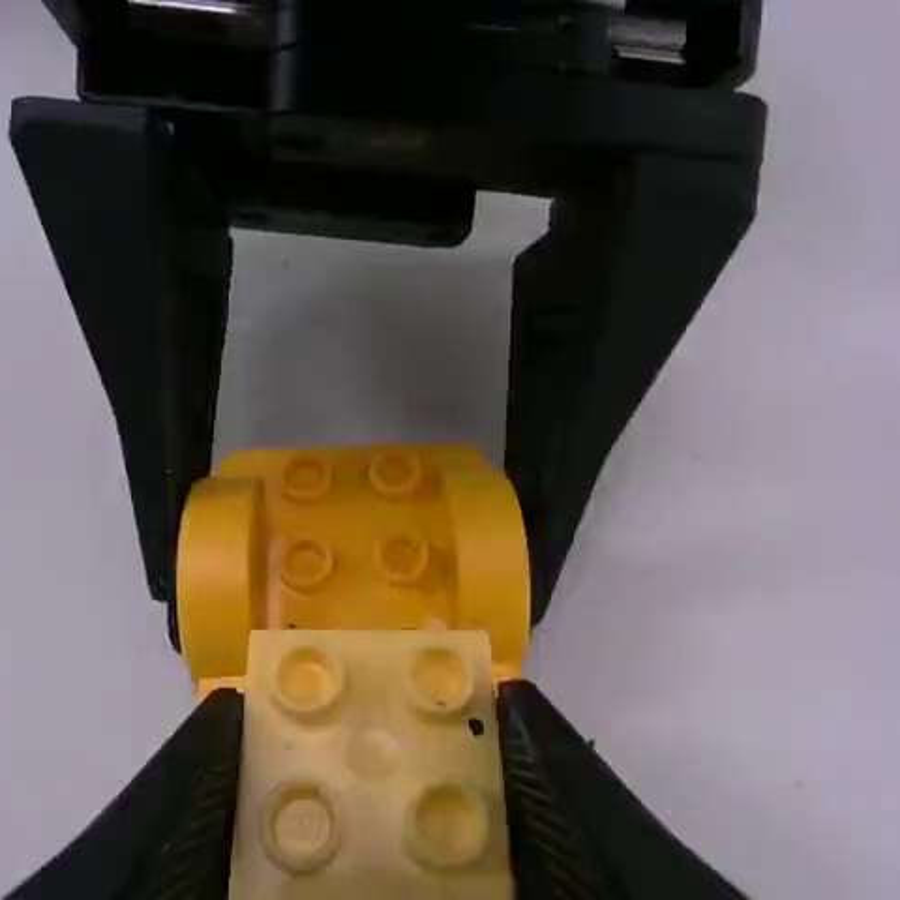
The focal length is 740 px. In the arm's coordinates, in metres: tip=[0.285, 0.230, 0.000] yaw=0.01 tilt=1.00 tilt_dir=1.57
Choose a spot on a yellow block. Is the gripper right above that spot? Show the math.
Yellow block: pixel (368, 788)
Going straight down, the gripper lands at: (378, 728)
Error right in the picture ~ -0.001 m
Error up in the picture ~ -0.007 m
Picture right, in the arm's axes = (cos(yaw), sin(yaw)) = (cos(0.01), sin(0.01)) = (1.000, 0.010)
Picture up, in the arm's axes = (-sin(yaw), cos(yaw)) = (-0.010, 1.000)
Move = error right * picture right + error up * picture up = -0.001 * (1.000, 0.010) + (-0.007) * (-0.010, 1.000) = (-0.001, -0.007) m
Target = tip + move = (0.285, 0.230) + (-0.001, -0.007) = (0.284, 0.223) m
Length of the move = sqrt((-0.001)**2 + (-0.007)**2) = 0.007 m
Lined up (within 0.02 m)? 0.007 < 0.02, so yes
